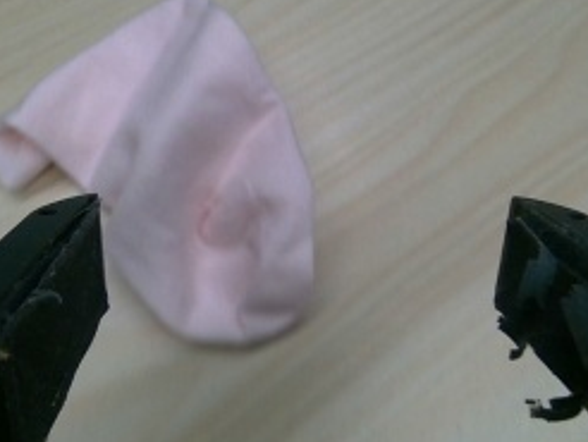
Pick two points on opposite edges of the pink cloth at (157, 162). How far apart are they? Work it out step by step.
Physical size ≈ 12.4 cm
Edge pixels: (86, 53), (270, 335)
Size in pixels = √((270 - 86)² + (335 - 53)²) = 337 px
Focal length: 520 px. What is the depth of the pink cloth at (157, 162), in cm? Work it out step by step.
Depth = focal length × physical size / size in pixels = 520 × 12.4 / 337 = 19.1 cm
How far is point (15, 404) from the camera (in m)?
0.07
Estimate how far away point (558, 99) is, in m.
0.21
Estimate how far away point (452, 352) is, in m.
0.17
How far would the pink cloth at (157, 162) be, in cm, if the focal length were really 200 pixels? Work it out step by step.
Depth = focal length × physical size / size in pixels = 200 × 12.4 / 337 = 7.4 cm
